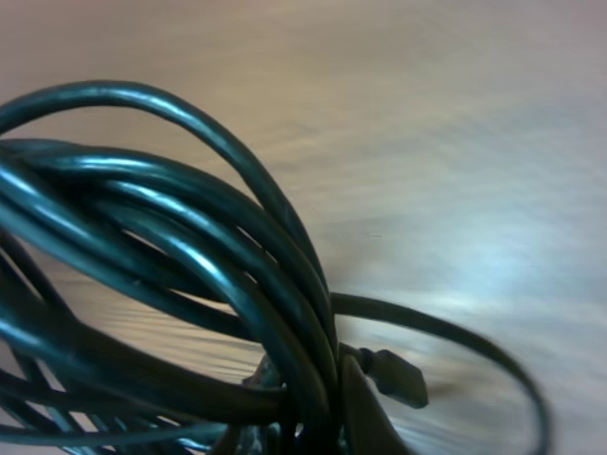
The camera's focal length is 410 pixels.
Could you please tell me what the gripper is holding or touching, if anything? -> Can't tell; no gripper visible
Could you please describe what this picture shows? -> A close-up shows a bundle of dark, glossy cables looped and gathered together, with a small dark piece sticking out at the side, over a blurry, wood-like surface with a bright reflection.
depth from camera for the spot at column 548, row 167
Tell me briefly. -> The depth is 22.5 centimetres.
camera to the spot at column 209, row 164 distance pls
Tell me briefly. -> Around 31.4 centimetres.
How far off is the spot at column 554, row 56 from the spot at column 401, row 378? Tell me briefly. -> That's roughly 21.0 centimetres.
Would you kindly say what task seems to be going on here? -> Unclear, perhaps handling a cable bundle
